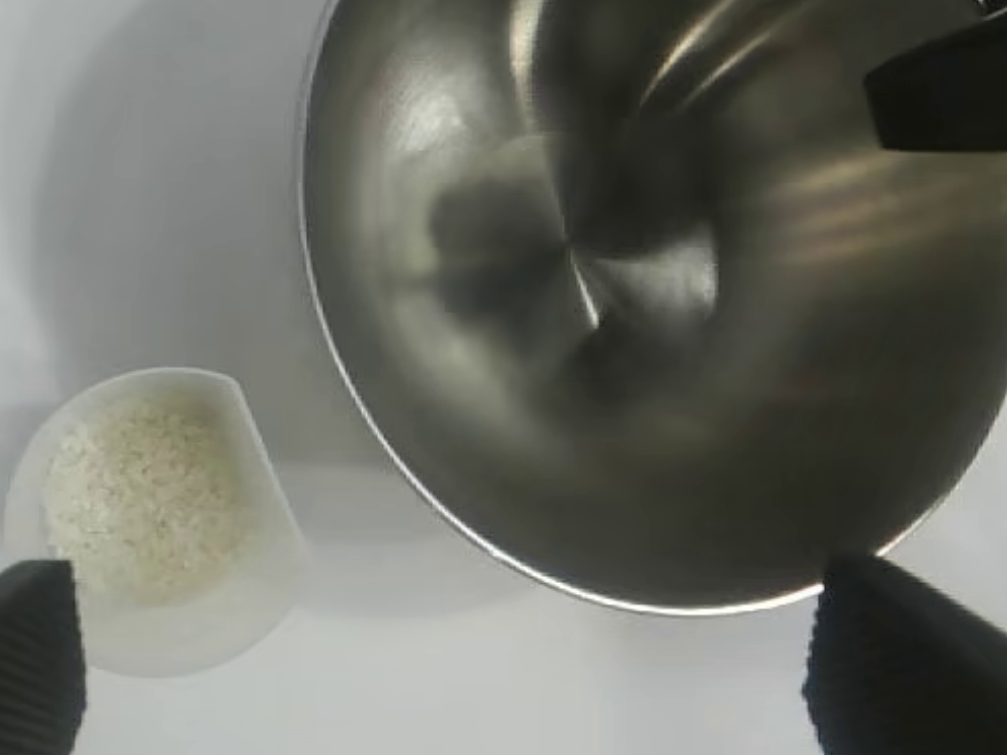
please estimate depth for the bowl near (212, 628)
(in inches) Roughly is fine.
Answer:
About 12 inches
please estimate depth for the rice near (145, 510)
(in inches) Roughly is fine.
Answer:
About 12 inches
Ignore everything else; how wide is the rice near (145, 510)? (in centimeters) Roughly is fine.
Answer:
About 5 centimeters
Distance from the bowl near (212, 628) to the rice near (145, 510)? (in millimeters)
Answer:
About 39 millimeters
